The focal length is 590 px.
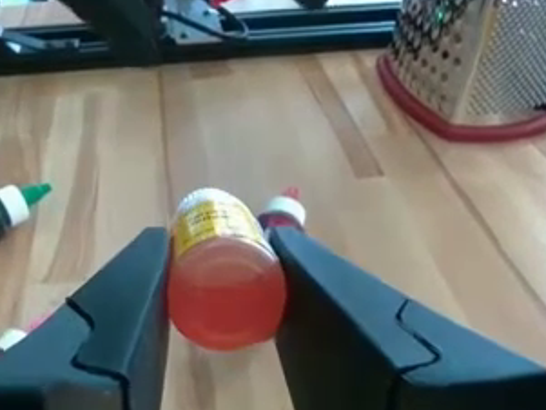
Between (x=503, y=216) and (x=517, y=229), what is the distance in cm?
1.3

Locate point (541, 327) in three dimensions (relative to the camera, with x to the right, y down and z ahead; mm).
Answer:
(151, 69, 374)

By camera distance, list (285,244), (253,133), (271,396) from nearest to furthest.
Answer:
1. (285,244)
2. (271,396)
3. (253,133)

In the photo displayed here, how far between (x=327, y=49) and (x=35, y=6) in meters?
0.352

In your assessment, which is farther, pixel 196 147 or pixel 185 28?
pixel 185 28

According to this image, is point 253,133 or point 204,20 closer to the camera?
point 253,133

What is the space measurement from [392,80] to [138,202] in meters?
0.271

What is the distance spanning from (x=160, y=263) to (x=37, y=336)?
26 mm

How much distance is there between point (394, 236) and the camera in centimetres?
42.2

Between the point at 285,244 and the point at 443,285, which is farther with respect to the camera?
the point at 443,285

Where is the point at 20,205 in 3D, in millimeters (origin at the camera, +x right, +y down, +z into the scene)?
(-173, 1, 386)

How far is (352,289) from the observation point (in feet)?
0.271

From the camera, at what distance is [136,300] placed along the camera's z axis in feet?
0.247

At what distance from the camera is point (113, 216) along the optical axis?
0.415 m

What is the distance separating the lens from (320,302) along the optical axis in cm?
8.2

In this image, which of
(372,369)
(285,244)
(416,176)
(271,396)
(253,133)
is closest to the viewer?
(372,369)

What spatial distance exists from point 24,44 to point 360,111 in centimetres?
33.4

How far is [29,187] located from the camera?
399mm

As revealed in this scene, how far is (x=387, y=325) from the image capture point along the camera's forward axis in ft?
0.238

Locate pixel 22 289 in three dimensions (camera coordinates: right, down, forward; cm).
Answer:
(-15.9, 5.4, 36.1)

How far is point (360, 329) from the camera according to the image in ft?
0.236

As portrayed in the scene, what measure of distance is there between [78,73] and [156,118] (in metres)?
0.120

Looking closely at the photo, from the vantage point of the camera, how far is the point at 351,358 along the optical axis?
0.074 meters
